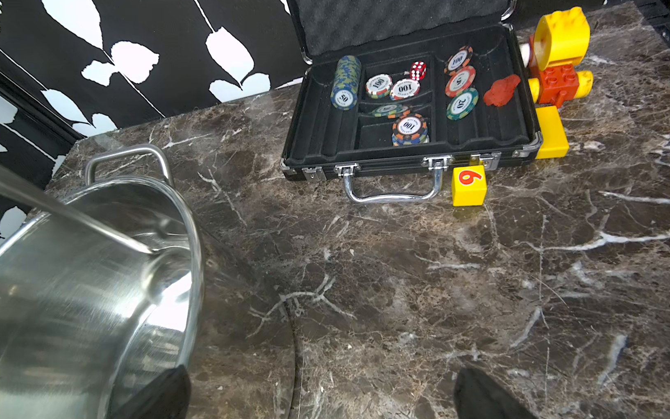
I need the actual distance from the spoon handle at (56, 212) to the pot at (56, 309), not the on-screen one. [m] 0.10
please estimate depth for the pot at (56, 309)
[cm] 25
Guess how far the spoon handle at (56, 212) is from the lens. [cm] 21
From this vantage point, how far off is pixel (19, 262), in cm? 22
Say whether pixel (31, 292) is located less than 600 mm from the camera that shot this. yep
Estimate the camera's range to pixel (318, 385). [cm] 25
